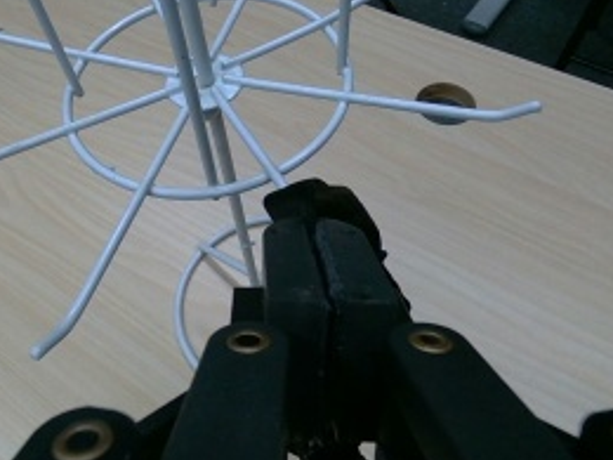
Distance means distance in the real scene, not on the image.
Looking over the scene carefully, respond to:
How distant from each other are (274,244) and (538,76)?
1.445 feet

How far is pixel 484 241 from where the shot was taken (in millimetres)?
379

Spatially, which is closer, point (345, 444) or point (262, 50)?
point (345, 444)

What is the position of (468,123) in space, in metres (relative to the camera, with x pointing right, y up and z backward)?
(0.133, 0.088, -0.437)

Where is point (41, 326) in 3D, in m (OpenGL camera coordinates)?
(-0.188, -0.069, -0.348)

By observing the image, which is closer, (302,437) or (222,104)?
(302,437)

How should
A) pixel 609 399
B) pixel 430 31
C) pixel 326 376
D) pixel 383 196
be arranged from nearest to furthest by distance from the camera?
pixel 326 376 → pixel 609 399 → pixel 383 196 → pixel 430 31

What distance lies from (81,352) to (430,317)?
23.7 cm

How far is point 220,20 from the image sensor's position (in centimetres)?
51.8

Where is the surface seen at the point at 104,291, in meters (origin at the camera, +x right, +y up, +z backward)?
(-0.147, -0.045, -0.361)

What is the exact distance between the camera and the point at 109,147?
433mm

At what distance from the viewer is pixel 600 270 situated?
1.204 ft

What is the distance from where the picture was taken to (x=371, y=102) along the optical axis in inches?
6.58

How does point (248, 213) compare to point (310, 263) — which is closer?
point (310, 263)

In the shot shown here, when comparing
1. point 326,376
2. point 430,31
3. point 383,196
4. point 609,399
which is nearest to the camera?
point 326,376

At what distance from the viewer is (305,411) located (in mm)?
83

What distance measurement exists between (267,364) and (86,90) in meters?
0.473

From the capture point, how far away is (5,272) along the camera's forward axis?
1.216 ft

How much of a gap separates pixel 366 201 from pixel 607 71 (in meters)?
1.202

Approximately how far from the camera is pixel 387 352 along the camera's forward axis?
0.244 feet

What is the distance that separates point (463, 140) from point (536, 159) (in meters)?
0.057

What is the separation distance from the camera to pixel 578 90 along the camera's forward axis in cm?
45.4

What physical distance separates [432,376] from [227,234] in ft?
1.065
